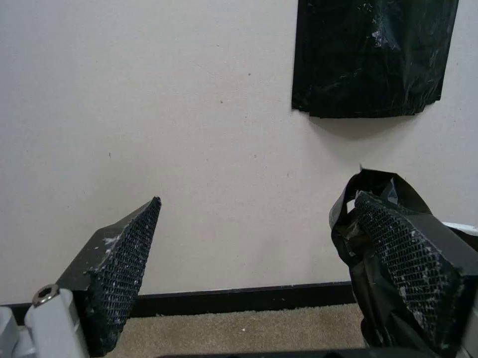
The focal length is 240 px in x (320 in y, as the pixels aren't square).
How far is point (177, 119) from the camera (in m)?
0.534
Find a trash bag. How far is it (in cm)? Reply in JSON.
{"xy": [371, 56], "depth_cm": 45.5}
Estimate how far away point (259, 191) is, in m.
0.581
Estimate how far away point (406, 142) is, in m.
0.549
